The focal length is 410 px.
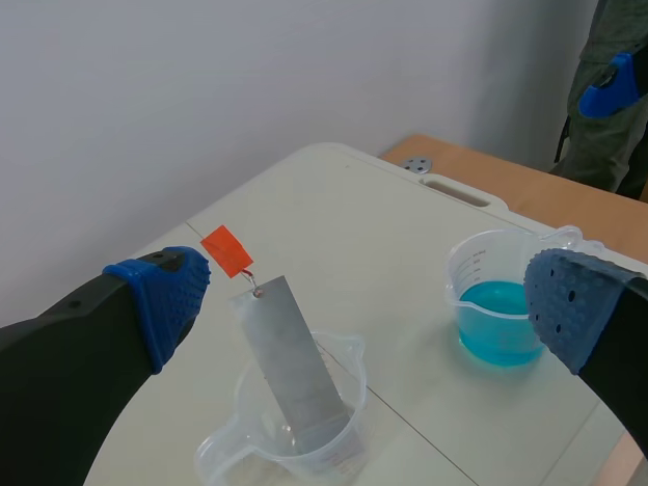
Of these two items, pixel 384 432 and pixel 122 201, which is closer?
pixel 384 432

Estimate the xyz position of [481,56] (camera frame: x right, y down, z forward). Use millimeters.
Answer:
(423, -502, 1094)

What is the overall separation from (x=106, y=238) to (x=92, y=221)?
3.6cm

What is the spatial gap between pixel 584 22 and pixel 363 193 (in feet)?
4.459

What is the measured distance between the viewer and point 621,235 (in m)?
0.686

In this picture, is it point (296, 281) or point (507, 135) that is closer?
point (296, 281)

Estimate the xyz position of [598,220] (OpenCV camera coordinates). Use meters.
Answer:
(0.495, -0.040, 0.723)

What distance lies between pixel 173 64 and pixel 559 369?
63.0 centimetres

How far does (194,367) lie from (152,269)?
361mm

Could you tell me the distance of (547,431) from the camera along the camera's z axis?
0.982 ft

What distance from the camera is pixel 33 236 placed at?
0.588 meters

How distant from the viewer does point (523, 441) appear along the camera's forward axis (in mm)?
298

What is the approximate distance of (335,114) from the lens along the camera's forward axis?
33.70 inches

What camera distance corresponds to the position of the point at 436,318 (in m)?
0.395

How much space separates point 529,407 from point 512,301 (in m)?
0.094

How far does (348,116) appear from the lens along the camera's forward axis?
0.880 meters

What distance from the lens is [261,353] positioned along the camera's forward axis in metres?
0.300

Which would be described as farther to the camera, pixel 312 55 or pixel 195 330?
pixel 312 55

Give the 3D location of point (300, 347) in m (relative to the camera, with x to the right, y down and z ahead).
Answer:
(-0.017, 0.078, 0.305)

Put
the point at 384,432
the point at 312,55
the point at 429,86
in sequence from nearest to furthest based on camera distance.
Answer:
the point at 384,432
the point at 312,55
the point at 429,86

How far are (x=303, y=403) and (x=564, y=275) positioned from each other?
0.253m

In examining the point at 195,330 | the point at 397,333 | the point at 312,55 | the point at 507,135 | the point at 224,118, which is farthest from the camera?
the point at 507,135

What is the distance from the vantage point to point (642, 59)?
0.223 meters
